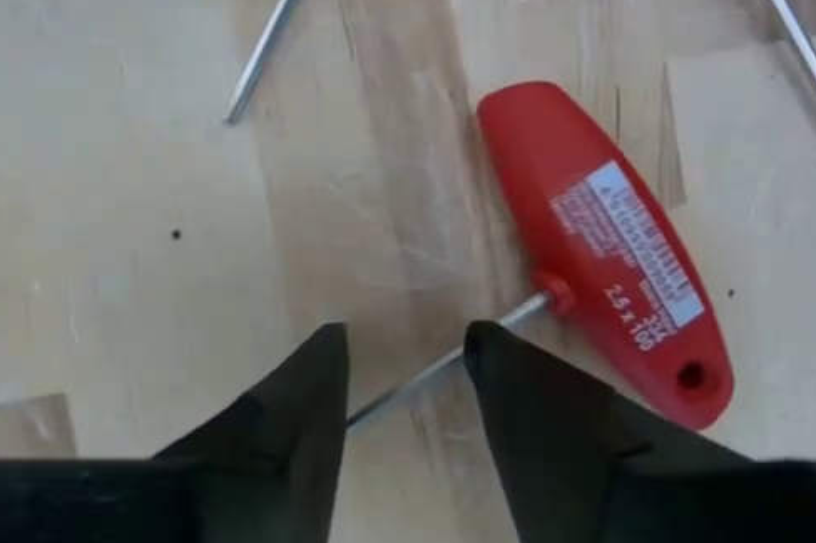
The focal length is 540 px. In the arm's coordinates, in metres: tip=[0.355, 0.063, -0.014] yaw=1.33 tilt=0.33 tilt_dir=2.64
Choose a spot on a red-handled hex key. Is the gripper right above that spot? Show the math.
Red-handled hex key: at (607, 256)
Spot straight below the gripper: (415, 351)
Gap right in the image: about 0.033 m
Gap up in the image: about 0.020 m
Image right, in the arm's axes = (cos(yaw), sin(yaw)) = (cos(1.33), sin(1.33)) = (0.238, 0.971)
Image up, in the arm's axes = (-sin(yaw), cos(yaw)) = (-0.971, 0.238)
Move = gap right * image right + gap up * image up = 0.033 * (0.238, 0.971) + 0.020 * (-0.971, 0.238) = (-0.012, 0.037) m
New position = tip + move = (0.355, 0.063) + (-0.012, 0.037) = (0.343, 0.100) m
Length of the move = sqrt((-0.012)^2 + 0.037^2) = 0.039 m
Lined up (within 0.02 m)? 0.039 >= 0.02, so no
